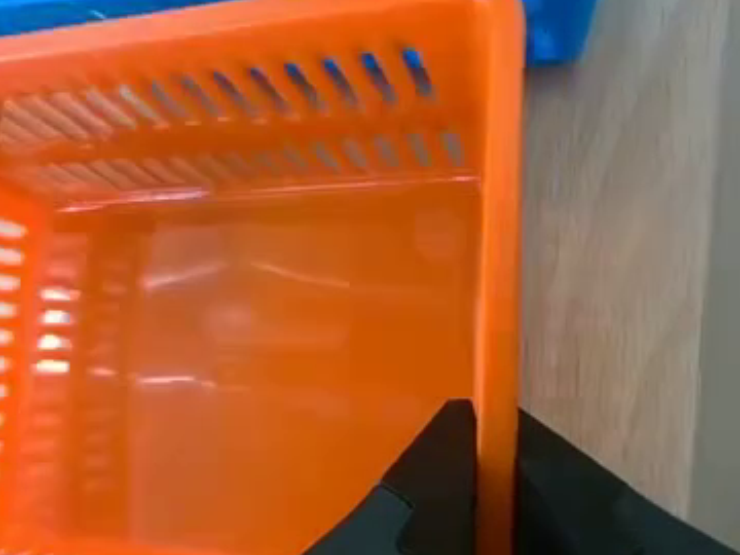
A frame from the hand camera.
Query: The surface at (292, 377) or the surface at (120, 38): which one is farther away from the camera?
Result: surface at (292, 377)
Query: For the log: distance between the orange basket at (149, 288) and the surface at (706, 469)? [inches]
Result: 6.7
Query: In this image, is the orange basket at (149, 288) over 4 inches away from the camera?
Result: yes
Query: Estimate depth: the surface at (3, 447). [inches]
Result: 8.0
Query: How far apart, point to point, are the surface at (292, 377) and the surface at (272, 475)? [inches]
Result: 1.1
